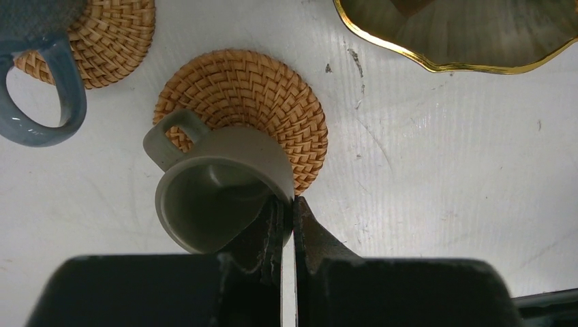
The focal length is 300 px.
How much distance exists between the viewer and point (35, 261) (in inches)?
8.99

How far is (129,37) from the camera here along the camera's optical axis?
154mm

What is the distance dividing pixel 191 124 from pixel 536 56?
0.168 m

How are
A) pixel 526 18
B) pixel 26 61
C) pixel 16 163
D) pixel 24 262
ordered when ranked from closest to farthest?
pixel 526 18 < pixel 26 61 < pixel 16 163 < pixel 24 262

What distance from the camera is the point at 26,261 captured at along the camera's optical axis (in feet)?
0.748

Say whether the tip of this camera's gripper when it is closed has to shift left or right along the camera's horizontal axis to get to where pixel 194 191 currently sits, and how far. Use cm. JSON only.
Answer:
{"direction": "left", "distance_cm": 5.0}

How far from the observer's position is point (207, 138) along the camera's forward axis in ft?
0.485

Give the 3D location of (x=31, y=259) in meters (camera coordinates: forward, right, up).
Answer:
(0.227, -0.203, -0.073)

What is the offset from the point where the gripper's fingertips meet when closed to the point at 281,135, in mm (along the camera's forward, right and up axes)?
(28, -5, 37)

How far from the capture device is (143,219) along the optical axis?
0.212 m

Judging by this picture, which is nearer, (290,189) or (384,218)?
(290,189)

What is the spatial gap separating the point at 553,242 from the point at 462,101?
0.503 ft

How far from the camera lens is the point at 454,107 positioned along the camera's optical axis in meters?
0.180

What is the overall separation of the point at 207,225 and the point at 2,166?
0.497 ft

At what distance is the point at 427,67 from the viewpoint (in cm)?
13.2

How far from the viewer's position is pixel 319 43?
0.161 meters

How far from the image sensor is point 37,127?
0.354 ft

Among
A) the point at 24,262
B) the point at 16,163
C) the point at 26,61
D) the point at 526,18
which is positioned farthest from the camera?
the point at 24,262

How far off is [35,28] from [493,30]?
7.61 inches

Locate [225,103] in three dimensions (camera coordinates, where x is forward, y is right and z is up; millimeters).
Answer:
(171, -39, 36)

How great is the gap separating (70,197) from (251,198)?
133mm

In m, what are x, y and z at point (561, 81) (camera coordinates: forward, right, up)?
(0.174, 0.160, 0.051)

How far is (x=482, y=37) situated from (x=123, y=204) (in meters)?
0.234

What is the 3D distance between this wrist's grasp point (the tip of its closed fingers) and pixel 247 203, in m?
0.033

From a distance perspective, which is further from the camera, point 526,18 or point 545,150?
point 545,150

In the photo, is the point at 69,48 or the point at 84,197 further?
the point at 84,197

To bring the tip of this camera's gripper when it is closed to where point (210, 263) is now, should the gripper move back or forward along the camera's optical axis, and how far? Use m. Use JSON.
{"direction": "back", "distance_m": 0.116}
